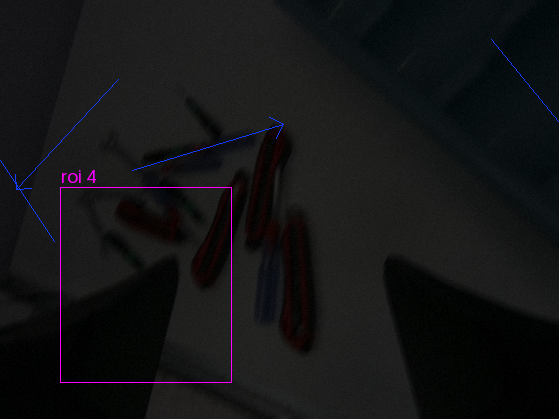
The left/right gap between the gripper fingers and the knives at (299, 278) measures 2.0cm to the right.
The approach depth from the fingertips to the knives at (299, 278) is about 11.5cm.
